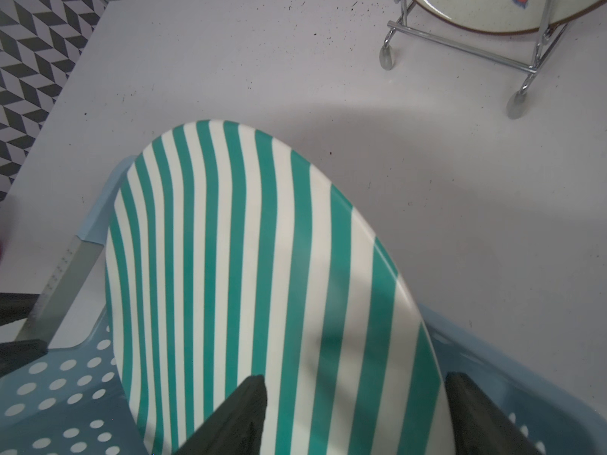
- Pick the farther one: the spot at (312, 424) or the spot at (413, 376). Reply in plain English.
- When the spot at (312, 424) and the spot at (413, 376) are compared by camera distance, the farther is the spot at (312, 424).
